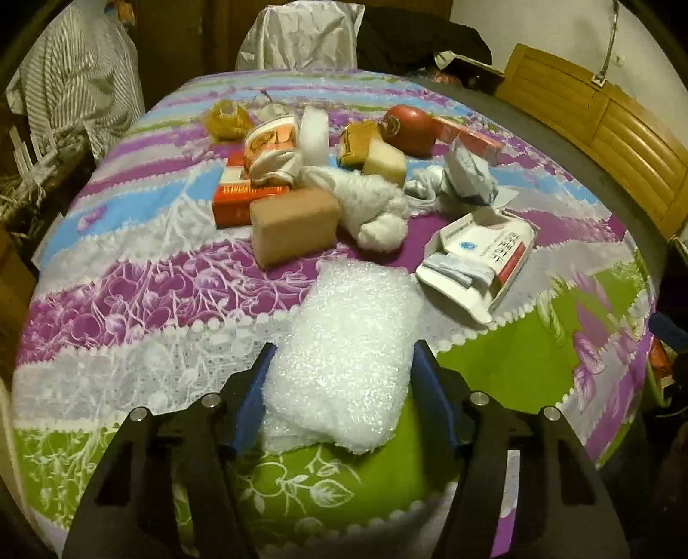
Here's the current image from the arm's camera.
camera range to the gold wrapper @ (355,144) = 240 mm.
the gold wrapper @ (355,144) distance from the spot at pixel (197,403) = 254 mm.
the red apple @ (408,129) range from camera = 277 mm.
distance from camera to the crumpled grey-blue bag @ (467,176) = 172 mm.
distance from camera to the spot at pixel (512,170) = 347 mm.
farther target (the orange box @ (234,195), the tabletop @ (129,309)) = The orange box.
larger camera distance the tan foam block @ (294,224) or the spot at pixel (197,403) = The tan foam block @ (294,224).
